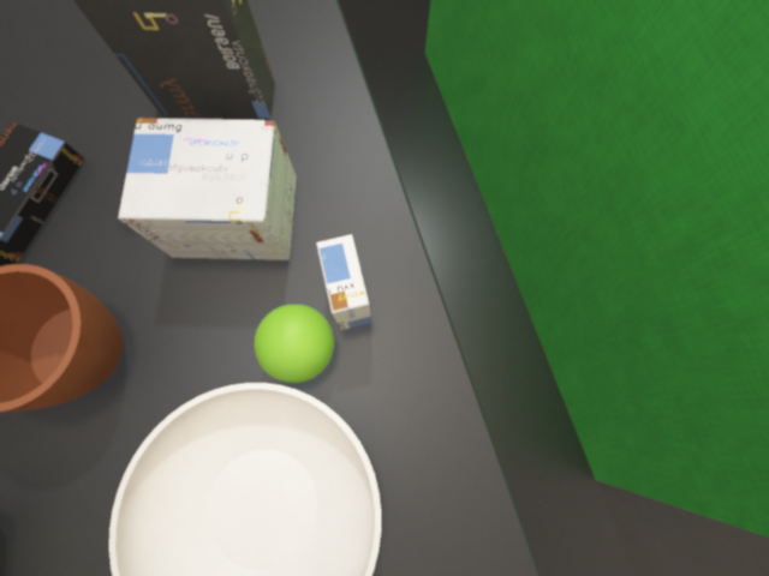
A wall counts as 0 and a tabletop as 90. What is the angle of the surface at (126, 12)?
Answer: 0 degrees.
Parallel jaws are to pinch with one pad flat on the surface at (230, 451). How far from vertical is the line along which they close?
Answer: 20 degrees.
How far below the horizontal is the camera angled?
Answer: 75 degrees.
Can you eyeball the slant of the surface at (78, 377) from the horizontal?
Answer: 86 degrees.
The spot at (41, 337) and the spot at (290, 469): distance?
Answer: 16.8 cm.
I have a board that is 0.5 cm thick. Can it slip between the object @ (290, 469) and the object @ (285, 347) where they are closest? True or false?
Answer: False.
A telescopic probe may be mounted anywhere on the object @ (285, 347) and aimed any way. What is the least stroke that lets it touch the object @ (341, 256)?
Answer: 0.5 cm.
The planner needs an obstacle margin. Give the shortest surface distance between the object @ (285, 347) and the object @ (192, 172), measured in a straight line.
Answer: 3.5 cm.
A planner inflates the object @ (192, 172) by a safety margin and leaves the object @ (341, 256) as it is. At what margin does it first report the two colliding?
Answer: 2.5 cm.
